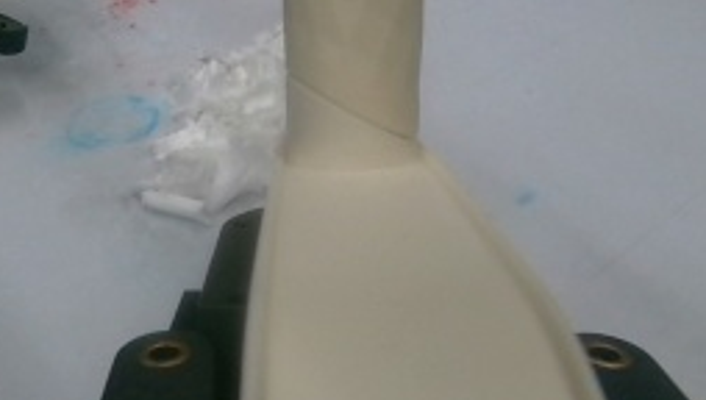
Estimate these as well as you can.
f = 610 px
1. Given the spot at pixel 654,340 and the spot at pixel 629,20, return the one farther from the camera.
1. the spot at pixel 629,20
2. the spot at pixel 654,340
1.
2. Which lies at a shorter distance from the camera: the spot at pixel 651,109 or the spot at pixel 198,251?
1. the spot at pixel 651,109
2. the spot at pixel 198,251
2.
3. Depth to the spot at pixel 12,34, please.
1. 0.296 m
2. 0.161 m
1.
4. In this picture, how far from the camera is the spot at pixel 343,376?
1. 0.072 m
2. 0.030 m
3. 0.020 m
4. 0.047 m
1.
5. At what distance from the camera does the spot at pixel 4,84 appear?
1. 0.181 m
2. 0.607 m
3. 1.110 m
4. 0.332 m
4.
